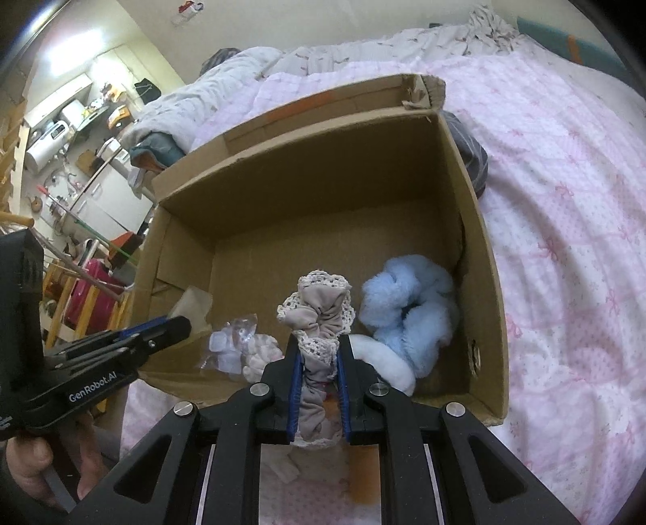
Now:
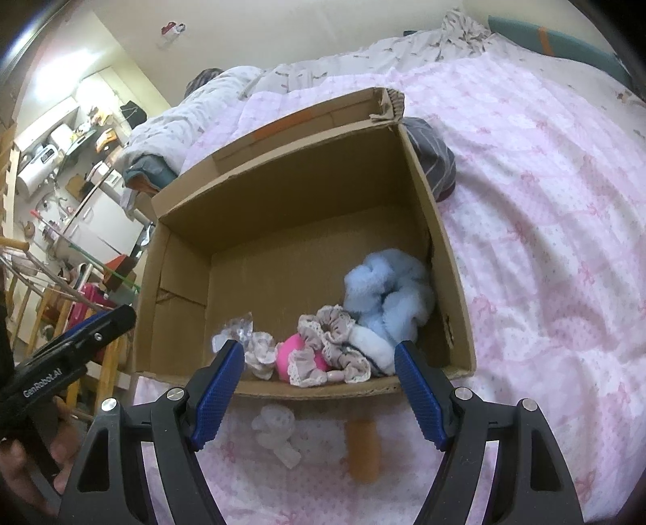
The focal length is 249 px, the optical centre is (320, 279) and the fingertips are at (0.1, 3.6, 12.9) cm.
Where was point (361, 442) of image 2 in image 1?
[362, 464]
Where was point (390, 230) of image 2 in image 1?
[415, 232]
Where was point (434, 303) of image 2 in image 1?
[458, 322]
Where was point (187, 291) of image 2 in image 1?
[187, 282]
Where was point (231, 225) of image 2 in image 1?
[239, 212]
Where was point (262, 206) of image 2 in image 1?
[274, 194]
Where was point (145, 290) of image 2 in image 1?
[141, 280]
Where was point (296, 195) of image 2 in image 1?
[313, 184]
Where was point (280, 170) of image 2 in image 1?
[295, 154]
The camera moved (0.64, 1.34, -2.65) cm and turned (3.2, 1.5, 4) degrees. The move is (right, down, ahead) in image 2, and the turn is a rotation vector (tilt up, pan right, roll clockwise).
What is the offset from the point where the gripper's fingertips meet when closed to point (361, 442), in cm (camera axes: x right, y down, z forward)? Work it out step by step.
Match in image 1: (362, 464)
Lens distortion: too large to triangulate
Depth ≈ 15.3 cm
Right of the camera ≈ 3.0 cm
Down from the camera ≈ 12.0 cm
From the fingertips = (right, down, depth) - fingertips = (3.0, 12.0, 15.3) - (0.1, 3.6, 12.9) = (2.9, 8.4, 2.4) cm
Would the fingertips close on that exact spot? no
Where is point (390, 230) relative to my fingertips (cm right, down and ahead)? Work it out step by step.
Match in image 1: (415, 232)
Lens distortion: too large to triangulate
Depth ≈ 24.4 cm
Right of the camera ≈ 7.1 cm
Down from the camera ≈ -5.0 cm
From the fingertips = (right, down, depth) - fingertips = (7.1, -5.0, 24.4) - (0.1, 3.6, 12.9) = (7.0, -8.6, 11.5) cm
Would the fingertips close on that exact spot? no
